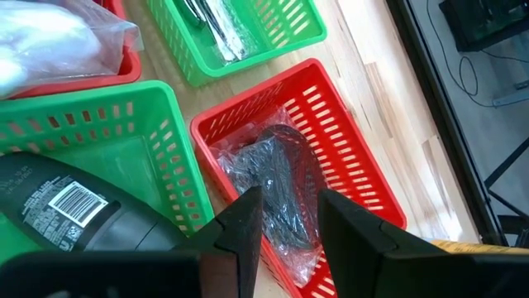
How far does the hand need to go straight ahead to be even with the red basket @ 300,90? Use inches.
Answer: 4.8 inches.
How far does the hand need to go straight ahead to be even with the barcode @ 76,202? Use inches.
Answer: 0.8 inches.
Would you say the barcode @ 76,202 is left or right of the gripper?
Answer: Left.
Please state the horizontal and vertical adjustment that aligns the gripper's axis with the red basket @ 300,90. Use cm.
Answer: Right: 1.9 centimeters, then up: 2.6 centimeters.
